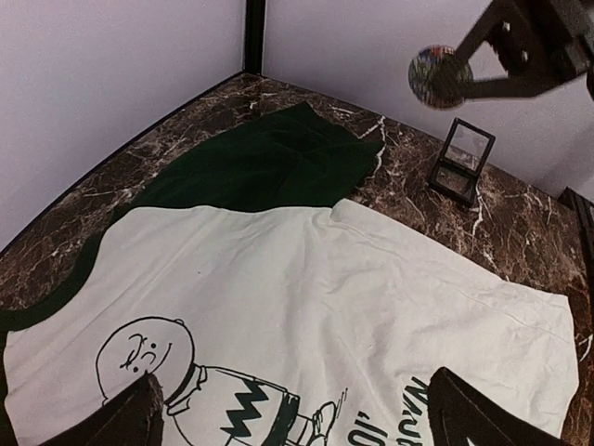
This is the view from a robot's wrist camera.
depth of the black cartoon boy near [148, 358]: 23.4cm
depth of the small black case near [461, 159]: 46.8cm
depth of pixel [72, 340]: 22.5cm
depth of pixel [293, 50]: 59.2cm
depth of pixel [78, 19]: 27.5cm
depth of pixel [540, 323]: 26.0cm
